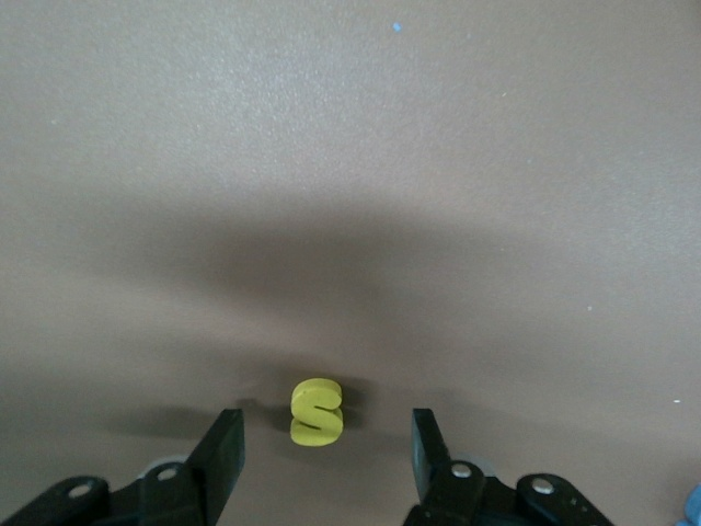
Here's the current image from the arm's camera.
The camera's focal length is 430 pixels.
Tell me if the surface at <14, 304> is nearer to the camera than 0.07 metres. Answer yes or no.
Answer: No.
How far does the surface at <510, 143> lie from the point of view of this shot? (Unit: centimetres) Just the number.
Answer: 15.2
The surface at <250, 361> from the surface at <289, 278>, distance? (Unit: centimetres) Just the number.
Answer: 3.5
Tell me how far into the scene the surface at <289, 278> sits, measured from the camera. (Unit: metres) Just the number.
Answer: 0.154
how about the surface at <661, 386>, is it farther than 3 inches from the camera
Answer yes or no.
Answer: Yes.
